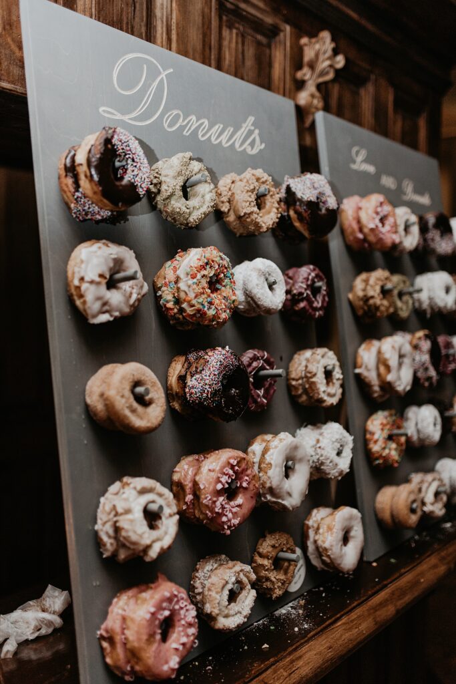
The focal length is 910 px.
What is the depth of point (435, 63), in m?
1.637
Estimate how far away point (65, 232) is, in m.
0.958
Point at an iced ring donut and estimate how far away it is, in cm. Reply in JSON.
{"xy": [225, 489], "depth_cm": 102.2}
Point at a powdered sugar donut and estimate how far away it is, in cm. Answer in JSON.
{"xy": [328, 449], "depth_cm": 118.5}
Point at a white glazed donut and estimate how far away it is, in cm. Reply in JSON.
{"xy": [133, 520], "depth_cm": 92.9}
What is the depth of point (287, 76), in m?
1.317
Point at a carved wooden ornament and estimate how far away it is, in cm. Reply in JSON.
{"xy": [316, 72], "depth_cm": 134.5}
